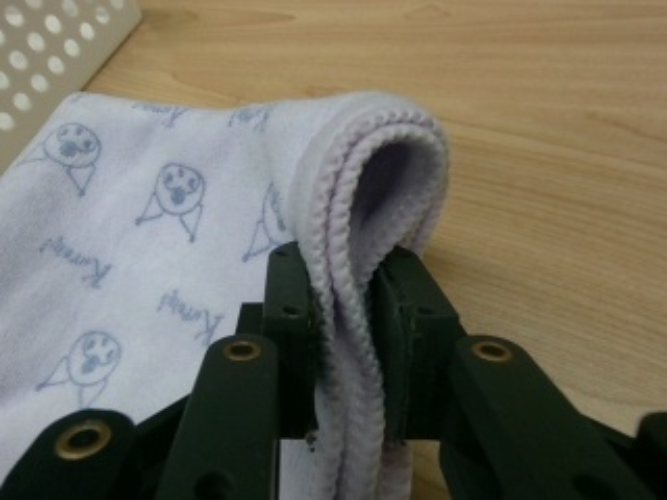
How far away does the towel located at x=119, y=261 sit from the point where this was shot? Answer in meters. 0.134
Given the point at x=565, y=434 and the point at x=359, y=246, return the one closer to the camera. point at x=565, y=434
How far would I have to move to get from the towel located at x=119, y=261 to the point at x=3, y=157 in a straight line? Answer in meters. 0.164
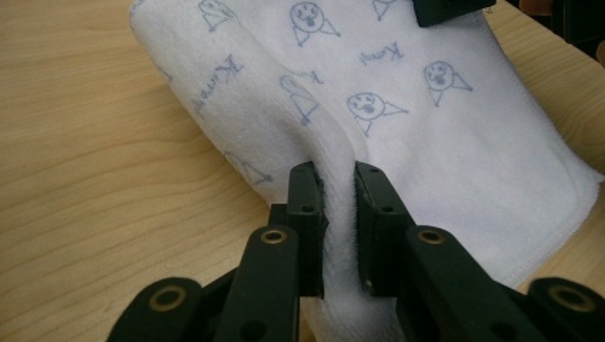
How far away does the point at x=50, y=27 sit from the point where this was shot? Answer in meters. 0.187
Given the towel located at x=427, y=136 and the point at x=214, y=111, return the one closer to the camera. point at x=214, y=111
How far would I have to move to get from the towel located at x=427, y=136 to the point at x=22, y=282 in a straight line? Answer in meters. 0.182
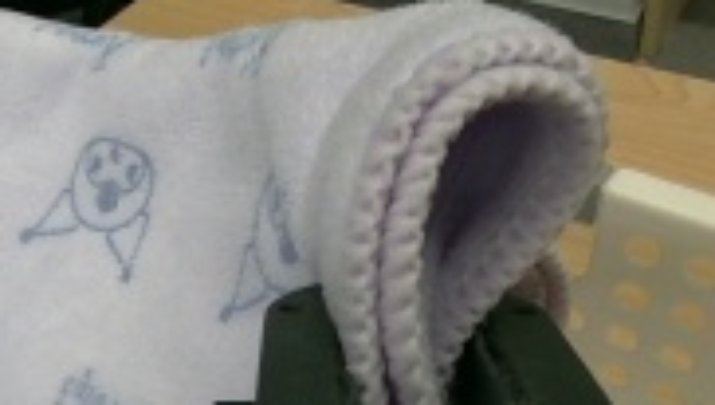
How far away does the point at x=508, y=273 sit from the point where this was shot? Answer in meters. 0.095
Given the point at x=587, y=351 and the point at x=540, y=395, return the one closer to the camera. point at x=540, y=395
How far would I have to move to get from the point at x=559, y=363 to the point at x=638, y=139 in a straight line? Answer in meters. 0.289
